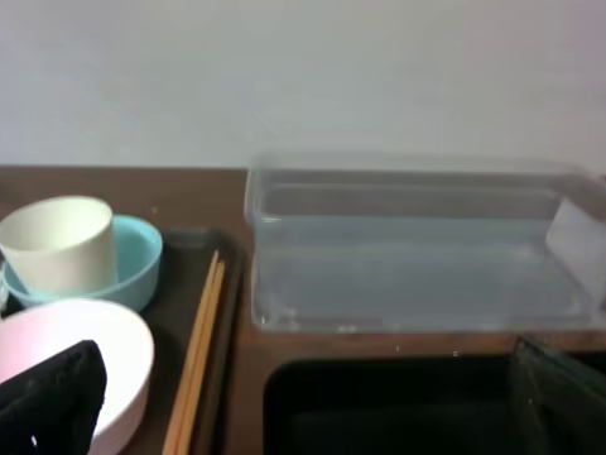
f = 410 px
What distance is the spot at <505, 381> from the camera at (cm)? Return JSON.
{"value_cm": 27.5}

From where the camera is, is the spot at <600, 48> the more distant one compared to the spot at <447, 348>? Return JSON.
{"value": true}

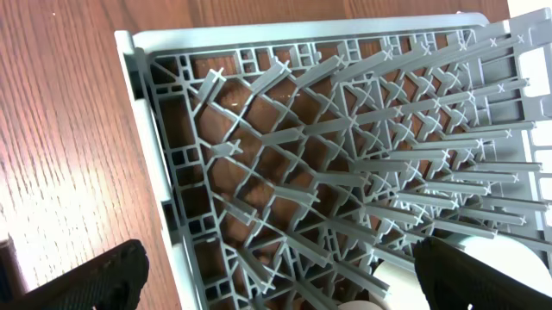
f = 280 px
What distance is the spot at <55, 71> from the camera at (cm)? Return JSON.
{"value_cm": 24.2}

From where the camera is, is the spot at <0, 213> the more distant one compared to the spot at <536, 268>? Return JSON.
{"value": false}

